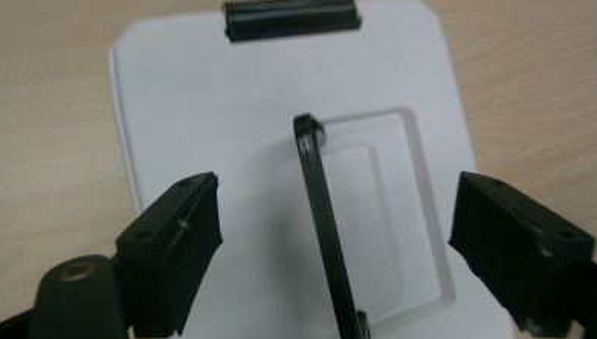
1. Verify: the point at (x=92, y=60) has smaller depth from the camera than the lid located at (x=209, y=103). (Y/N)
N
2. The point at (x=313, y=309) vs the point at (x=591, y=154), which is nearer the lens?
The point at (x=313, y=309).
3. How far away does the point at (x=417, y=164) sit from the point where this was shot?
17.3 cm from the camera.
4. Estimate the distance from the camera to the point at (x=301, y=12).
Close to 16.0 cm.
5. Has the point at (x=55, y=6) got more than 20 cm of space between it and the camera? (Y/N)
Y
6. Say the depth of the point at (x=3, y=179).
Maybe 25.1 cm.
